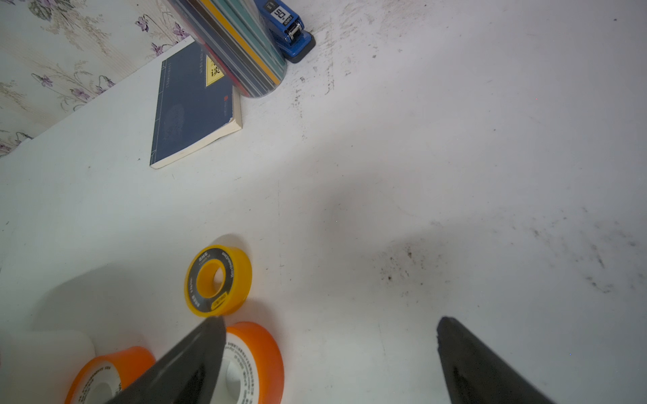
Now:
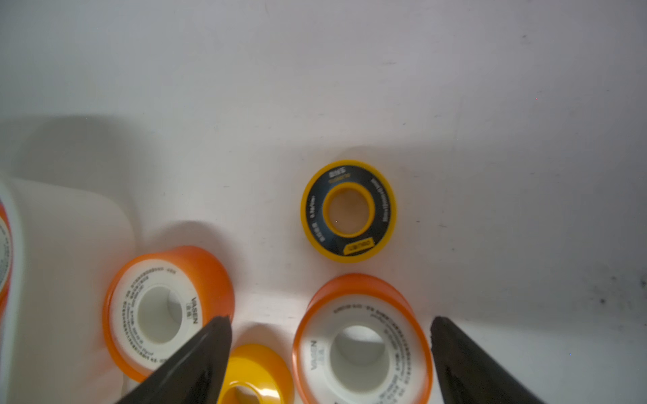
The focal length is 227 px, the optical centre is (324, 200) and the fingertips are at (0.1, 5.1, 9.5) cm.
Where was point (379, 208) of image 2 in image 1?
[228, 270]
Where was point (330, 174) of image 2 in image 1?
[199, 259]
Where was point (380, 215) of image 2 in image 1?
[228, 274]
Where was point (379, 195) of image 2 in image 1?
[227, 261]
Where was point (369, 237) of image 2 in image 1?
[224, 292]
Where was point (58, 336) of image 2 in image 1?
out of view
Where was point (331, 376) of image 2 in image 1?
out of view
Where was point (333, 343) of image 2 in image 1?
[221, 385]
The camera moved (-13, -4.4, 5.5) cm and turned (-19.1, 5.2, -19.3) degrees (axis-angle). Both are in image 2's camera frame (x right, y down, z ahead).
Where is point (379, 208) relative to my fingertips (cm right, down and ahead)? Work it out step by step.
Match in image 1: (228, 270)
Lens distortion: small
Without the rotation = (228, 270) rotated by (19.1, -5.2, 19.3) degrees = (200, 155)
Parallax in x = 200 − 379 = -179 px
Pixels from centre = 200 − 324 = -124 px
Depth = (focal length × move right − pixels from centre × move ahead) ÷ parallax = (227 × (-13) − (-124) × 5.5) ÷ (-179) = (-2951 − (-682)) ÷ (-179) = -2269 ÷ (-179) = 12.7 cm
Right of the camera = (x − centre x) × depth ÷ focal length = (379 − 324) × 12.7 ÷ 227 = 3.1 cm
Down from the camera = (y − centre y) × depth ÷ focal length = (208 − 200) × 12.7 ÷ 227 = 0.4 cm
From the fingertips = (right, down, depth) − fingertips = (3.1, 0.4, 12.7) − (0.1, 5.1, 9.5) = (3.0, -4.7, 3.2) cm
Between the fingers? no
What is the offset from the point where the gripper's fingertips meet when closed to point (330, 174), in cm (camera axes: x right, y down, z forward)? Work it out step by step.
Match in image 1: (199, 259)
Lens distortion: small
Without the rotation = (199, 259) rotated by (19.1, -5.2, 19.3) degrees = (170, 134)
Parallax in x = 170 − 330 = -160 px
Pixels from centre = 170 − 324 = -154 px
Depth = (focal length × move right − pixels from centre × move ahead) ÷ parallax = (227 × (-13) − (-154) × 5.5) ÷ (-160) = (-2951 − (-847)) ÷ (-160) = -2104 ÷ (-160) = 13.2 cm
Right of the camera = (x − centre x) × depth ÷ focal length = (330 − 324) × 13.2 ÷ 227 = 0.3 cm
Down from the camera = (y − centre y) × depth ÷ focal length = (174 − 200) × 13.2 ÷ 227 = -1.5 cm
From the fingertips = (right, down, depth) − fingertips = (0.3, -1.5, 13.2) − (0.1, 5.1, 9.5) = (0.2, -6.6, 3.7) cm
Between the fingers? no
